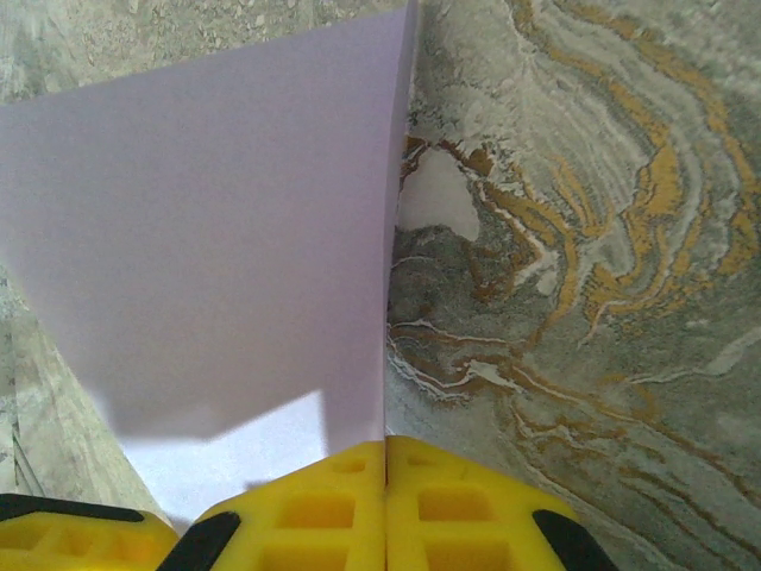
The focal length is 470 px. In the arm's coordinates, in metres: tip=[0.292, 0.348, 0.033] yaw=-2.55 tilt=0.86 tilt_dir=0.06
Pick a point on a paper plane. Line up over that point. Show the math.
Paper plane: at (226, 238)
Going straight down, the gripper lands at: (430, 442)
Offset right in the image ~ -0.052 m
Offset up in the image ~ 0.047 m
Image right, in the arm's axes = (cos(yaw), sin(yaw)) = (cos(-2.55), sin(-2.55)) = (-0.830, -0.558)
Image up, in the arm's axes = (-sin(yaw), cos(yaw)) = (0.558, -0.830)
Move = offset right * image right + offset up * image up = -0.052 * (-0.830, -0.558) + 0.047 * (0.558, -0.830) = (0.069, -0.010) m
Target = tip + move = (0.292, 0.348) + (0.069, -0.010) = (0.361, 0.338) m
Distance to move = sqrt(0.069**2 + (-0.010)**2) = 0.070 m
Lined up before the move (within 0.02 m)? 0.070 >= 0.02, so no
